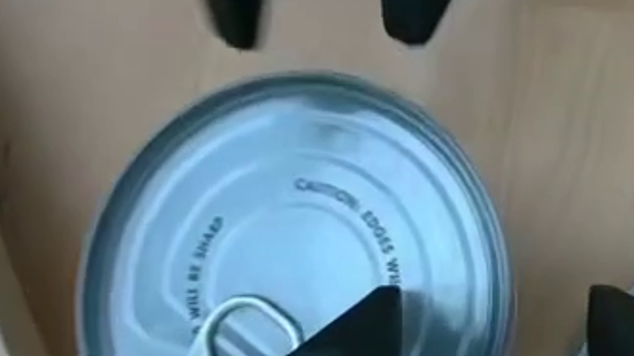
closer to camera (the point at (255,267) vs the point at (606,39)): the point at (255,267)
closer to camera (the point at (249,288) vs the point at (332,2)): the point at (249,288)
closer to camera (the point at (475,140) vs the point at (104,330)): the point at (104,330)
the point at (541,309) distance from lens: 0.158 m
